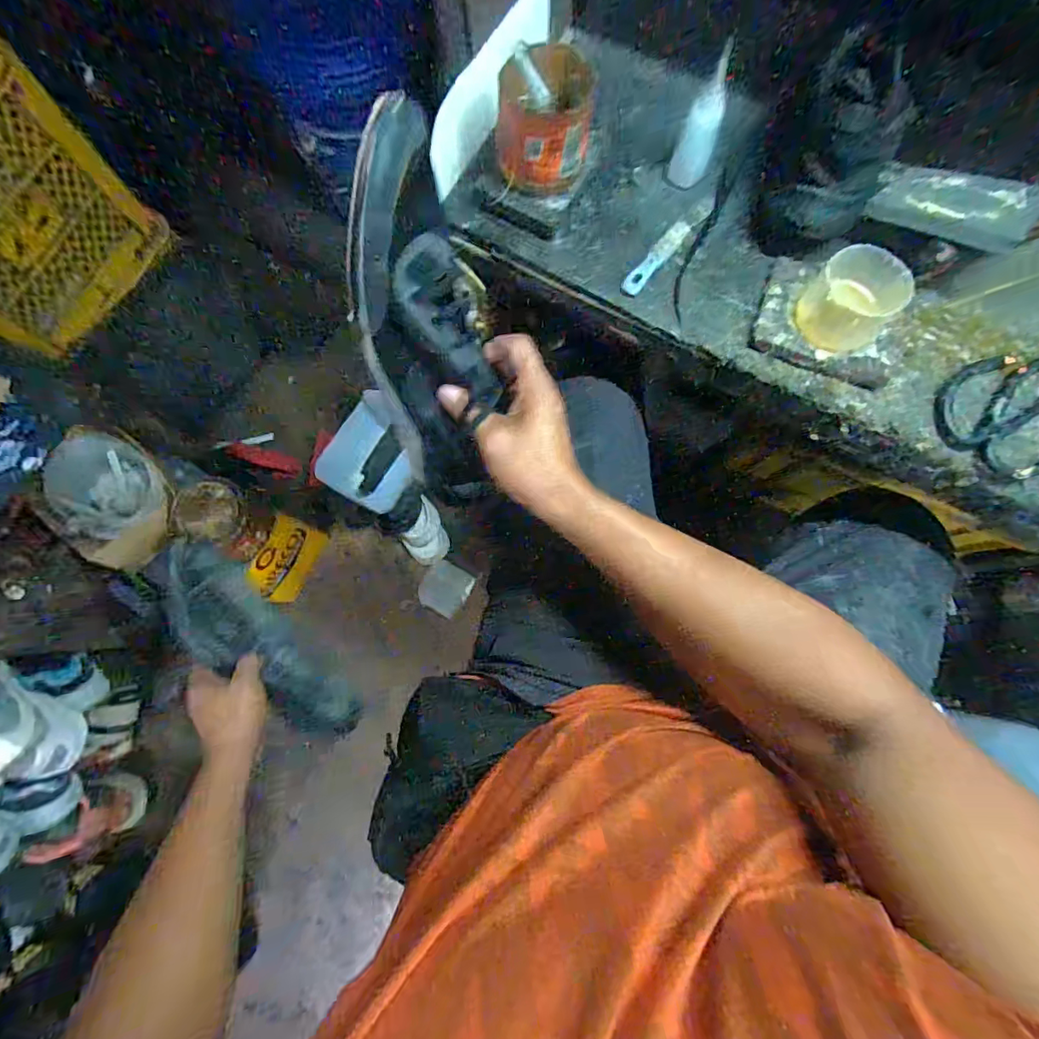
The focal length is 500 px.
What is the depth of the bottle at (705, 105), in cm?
45.0
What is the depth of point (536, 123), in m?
0.39
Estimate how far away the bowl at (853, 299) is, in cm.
42.6
